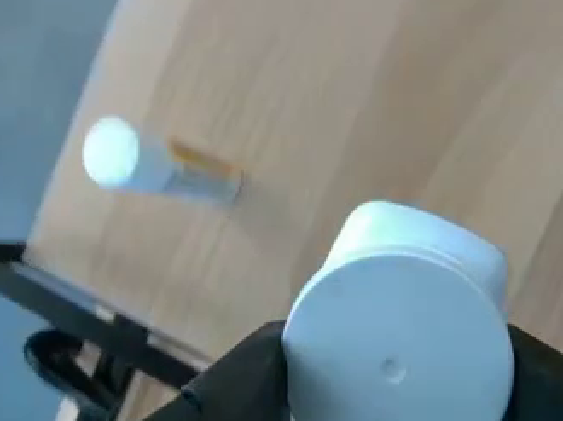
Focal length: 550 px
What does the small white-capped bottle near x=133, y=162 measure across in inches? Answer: 0.6
